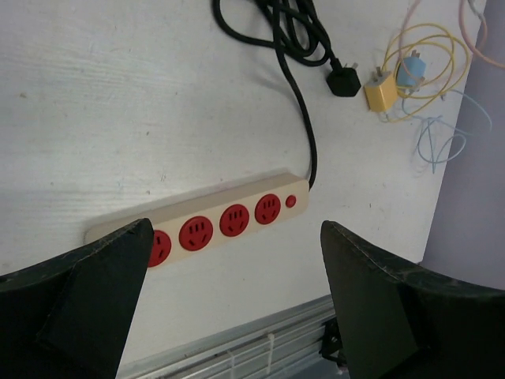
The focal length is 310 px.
To make the plug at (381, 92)'s bounding box enclose the beige power strip as well, do you extend it on the left or right side?
A. right B. left
B. left
To find the plug in a copy of this photo flipped top-to-bottom, should you look on the left or right?
A. right B. left
A. right
Imagine showing someone this image flipped left-to-right; which object would they see farther left, the beige power strip or the small red button at (292, 199)?
A. the small red button B. the beige power strip
A. the small red button
If the beige power strip were moved to exactly where the plug is, would it look smaller in the photo?
A. yes B. no
A. yes
Suppose a leash fixed at the camera lets a toy go as far as the beige power strip at most. Could the toy get to the plug?
A. no B. yes
A. no
